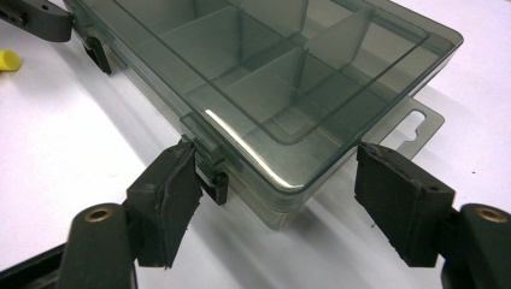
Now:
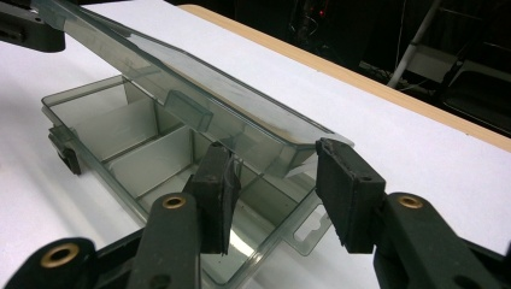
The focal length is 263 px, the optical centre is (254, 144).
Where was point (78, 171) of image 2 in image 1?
[108, 70]
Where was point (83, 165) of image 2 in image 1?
[114, 64]
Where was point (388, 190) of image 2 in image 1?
[497, 108]
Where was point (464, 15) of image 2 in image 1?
out of view
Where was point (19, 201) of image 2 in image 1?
[50, 100]
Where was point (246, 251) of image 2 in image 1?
hidden
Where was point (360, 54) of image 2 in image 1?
out of view
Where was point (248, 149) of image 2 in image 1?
moved
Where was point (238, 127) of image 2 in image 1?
moved
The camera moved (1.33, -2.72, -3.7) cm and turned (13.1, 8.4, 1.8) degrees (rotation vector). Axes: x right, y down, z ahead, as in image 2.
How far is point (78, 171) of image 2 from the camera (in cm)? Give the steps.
Match in image 1: (108, 70)
Lens distortion: small
With the camera's turn undone = (108, 70) rotated by (-13.1, -8.4, -1.8) degrees = (58, 133)
Disparity in y = 133 - 171 = -38 px
Pixels from centre = 133 - 144 = -11 px
Depth = (focal length * move down - pixels from centre * move ahead) / disparity = (263 * (-2.72) - (-11) * (-3.7)) / (-38) = (-715.36 - 40.7) / (-38) = -756.06 / (-38) = 19.9 cm
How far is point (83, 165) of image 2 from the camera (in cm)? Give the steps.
Match in image 1: (114, 64)
Lens distortion: small
With the camera's turn undone = (114, 64) rotated by (-13.1, -8.4, -1.8) degrees = (66, 127)
Disparity in y = 127 - 165 = -38 px
Pixels from centre = 127 - 144 = -17 px
Depth = (focal length * move down - pixels from centre * move ahead) / disparity = (263 * (-2.72) - (-17) * (-3.7)) / (-38) = (-715.36 - 62.9) / (-38) = -778.26 / (-38) = 20.5 cm
